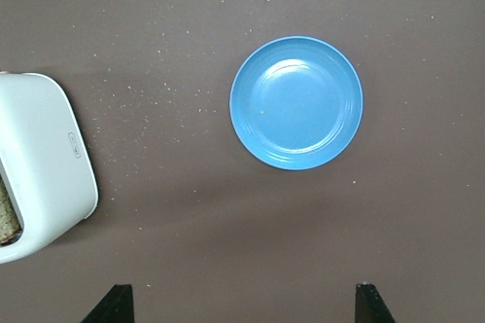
- Width across the blue plate, please. Reply in plain English.
- The blue plate has a width of 19.8 cm.
- Compare the depth of the toaster and the blue plate. Which is farther? Reply in plain English.
- Seen from the camera, of the toaster and the blue plate the further one is the blue plate.
